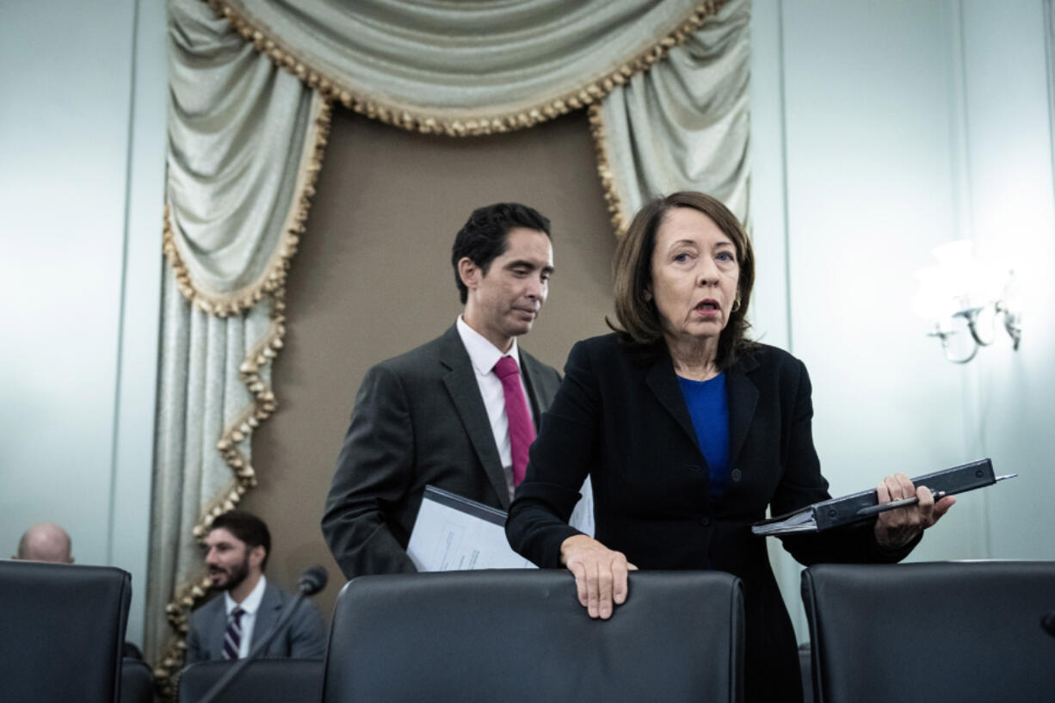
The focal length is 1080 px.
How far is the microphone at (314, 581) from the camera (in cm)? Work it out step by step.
Opposite edges: (313, 566), (312, 596)
True size across the line of sight ~ 5.2 cm
Size in pixels = sqrt((313 - 312)**2 + (596 - 566)**2) = 30 px
Distance = focal length * true size / size in pixels = 1080 * 5.2 / 30 = 187.2 cm
